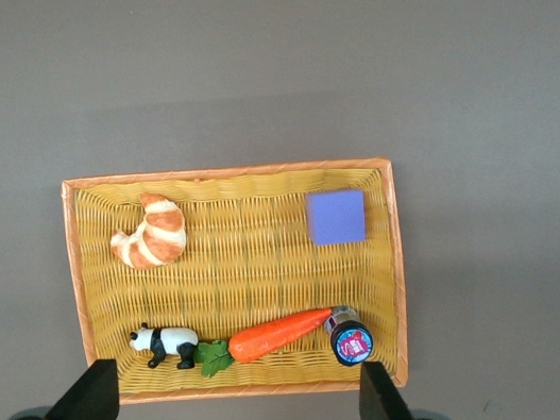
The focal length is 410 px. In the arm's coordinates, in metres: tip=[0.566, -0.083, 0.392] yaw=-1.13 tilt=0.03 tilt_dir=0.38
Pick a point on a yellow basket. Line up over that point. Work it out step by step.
Yellow basket: pixel (251, 268)
Where the gripper would land: (257, 258)
Offset right in the picture ≈ -0.008 m
Offset up in the picture ≈ -0.013 m
Picture right, in the arm's axes = (cos(yaw), sin(yaw)) = (cos(-1.13), sin(-1.13)) = (0.427, -0.904)
Picture up, in the arm's axes = (-sin(yaw), cos(yaw)) = (0.904, 0.427)
Move = offset right * picture right + offset up * picture up = -0.008 * (0.427, -0.904) + (-0.013) * (0.904, 0.427) = (-0.015, 0.002) m
Target = tip + move = (0.566, -0.083) + (-0.015, 0.002) = (0.551, -0.081) m
Length of the move = sqrt((-0.015)^2 + 0.002^2) = 0.015 m
Lined up already (within 0.02 m)? 0.015 < 0.02, so yes
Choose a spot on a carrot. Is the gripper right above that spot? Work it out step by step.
Carrot: pixel (255, 341)
Where the gripper would land: (257, 258)
Offset right in the picture ≈ -0.004 m
Offset up in the picture ≈ -0.104 m
Picture right, in the arm's axes = (cos(yaw), sin(yaw)) = (cos(-1.13), sin(-1.13)) = (0.427, -0.904)
Picture up, in the arm's axes = (-sin(yaw), cos(yaw)) = (0.904, 0.427)
Move = offset right * picture right + offset up * picture up = -0.004 * (0.427, -0.904) + (-0.104) * (0.904, 0.427) = (-0.096, -0.041) m
Target = tip + move = (0.566, -0.083) + (-0.096, -0.041) = (0.470, -0.124) m
Length of the move = sqrt((-0.096)^2 + (-0.041)^2) = 0.104 m
Lined up (within 0.02 m)? 0.104 >= 0.02, so no
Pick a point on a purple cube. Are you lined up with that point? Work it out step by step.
Purple cube: pixel (336, 214)
Where the gripper would land: (257, 258)
Offset right in the picture ≈ 0.096 m
Offset up in the picture ≈ 0.060 m
Picture right, in the arm's axes = (cos(yaw), sin(yaw)) = (cos(-1.13), sin(-1.13)) = (0.427, -0.904)
Picture up, in the arm's axes = (-sin(yaw), cos(yaw)) = (0.904, 0.427)
Move = offset right * picture right + offset up * picture up = 0.096 * (0.427, -0.904) + 0.060 * (0.904, 0.427) = (0.095, -0.061) m
Target = tip + move = (0.566, -0.083) + (0.095, -0.061) = (0.661, -0.144) m
Length of the move = sqrt(0.095^2 + (-0.061)^2) = 0.113 m
Lined up (within 0.02 m)? 0.113 >= 0.02, so no
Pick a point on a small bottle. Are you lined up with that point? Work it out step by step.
Small bottle: pixel (352, 342)
Where the gripper would land: (257, 258)
Offset right in the picture ≈ 0.111 m
Offset up in the picture ≈ -0.089 m
Picture right, in the arm's axes = (cos(yaw), sin(yaw)) = (cos(-1.13), sin(-1.13)) = (0.427, -0.904)
Picture up, in the arm's axes = (-sin(yaw), cos(yaw)) = (0.904, 0.427)
Move = offset right * picture right + offset up * picture up = 0.111 * (0.427, -0.904) + (-0.089) * (0.904, 0.427) = (-0.033, -0.138) m
Target = tip + move = (0.566, -0.083) + (-0.033, -0.138) = (0.533, -0.221) m
Length of the move = sqrt((-0.033)^2 + (-0.138)^2) = 0.142 m
Lined up (within 0.02 m)? 0.142 >= 0.02, so no
